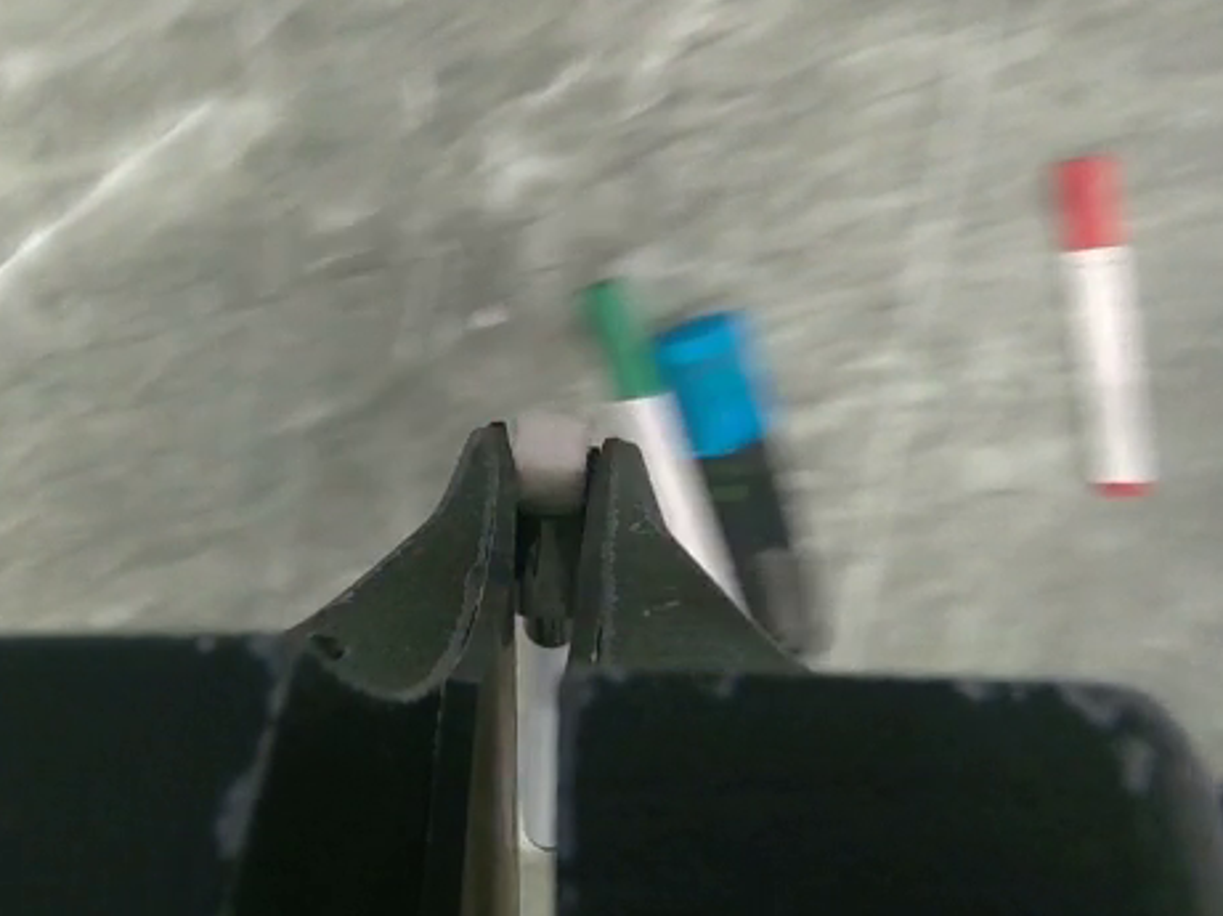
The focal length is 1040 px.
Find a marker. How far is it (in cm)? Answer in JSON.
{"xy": [1099, 264], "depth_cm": 35.3}
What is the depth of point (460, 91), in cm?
24.8
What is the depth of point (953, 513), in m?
0.34
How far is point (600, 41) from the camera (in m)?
0.26
